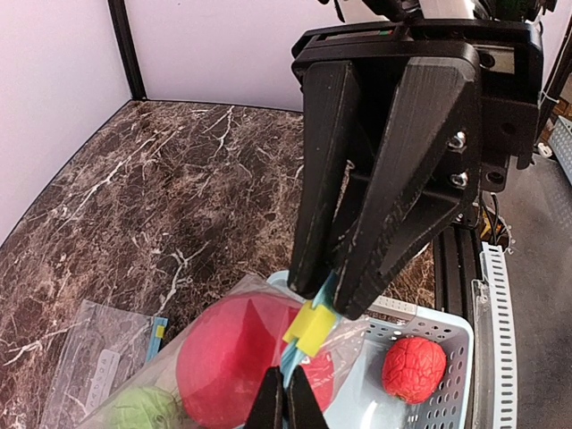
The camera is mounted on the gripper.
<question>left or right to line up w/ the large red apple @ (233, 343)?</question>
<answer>Left.</answer>
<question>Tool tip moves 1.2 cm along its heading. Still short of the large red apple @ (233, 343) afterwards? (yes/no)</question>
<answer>Yes.</answer>
